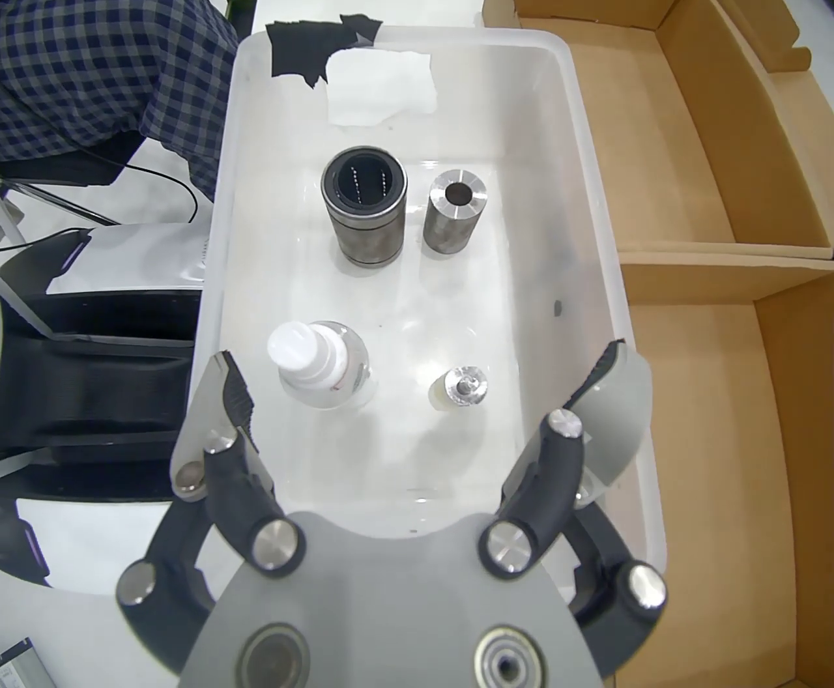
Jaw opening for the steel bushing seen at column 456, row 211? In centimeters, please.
3.6cm
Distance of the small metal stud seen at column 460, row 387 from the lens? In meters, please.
0.181m
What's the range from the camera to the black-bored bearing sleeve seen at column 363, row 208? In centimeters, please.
18.0cm
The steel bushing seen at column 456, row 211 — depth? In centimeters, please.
20.2cm
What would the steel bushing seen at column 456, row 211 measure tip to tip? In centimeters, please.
6.1cm
